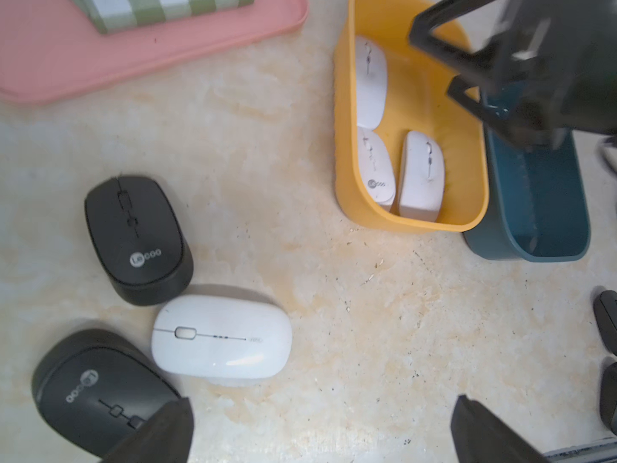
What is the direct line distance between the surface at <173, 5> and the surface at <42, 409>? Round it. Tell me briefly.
Around 12 in, point to point.
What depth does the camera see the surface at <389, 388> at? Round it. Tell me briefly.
Roughly 11 in.
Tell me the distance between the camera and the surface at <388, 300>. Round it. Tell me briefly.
Somewhere near 12 in.
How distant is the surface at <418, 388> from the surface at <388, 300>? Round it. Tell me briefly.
Just about 4 in.
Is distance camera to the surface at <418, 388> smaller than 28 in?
Yes
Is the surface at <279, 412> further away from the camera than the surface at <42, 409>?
Yes
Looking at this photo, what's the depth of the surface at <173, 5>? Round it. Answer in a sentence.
It's about 10 in away.
